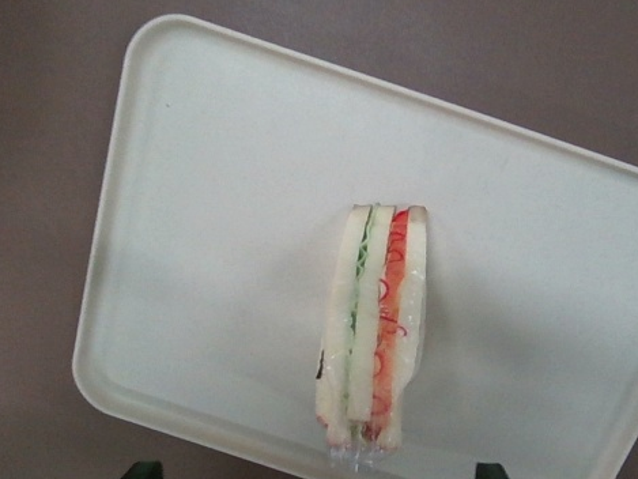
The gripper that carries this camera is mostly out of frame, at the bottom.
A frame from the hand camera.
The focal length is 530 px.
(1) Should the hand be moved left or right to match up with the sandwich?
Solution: Right.
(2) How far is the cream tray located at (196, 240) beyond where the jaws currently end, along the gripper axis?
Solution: 19.3 cm.
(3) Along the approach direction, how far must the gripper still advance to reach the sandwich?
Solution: 12.1 cm.
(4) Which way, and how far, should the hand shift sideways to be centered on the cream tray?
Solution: 9.5 cm left.
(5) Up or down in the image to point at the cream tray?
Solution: Up.
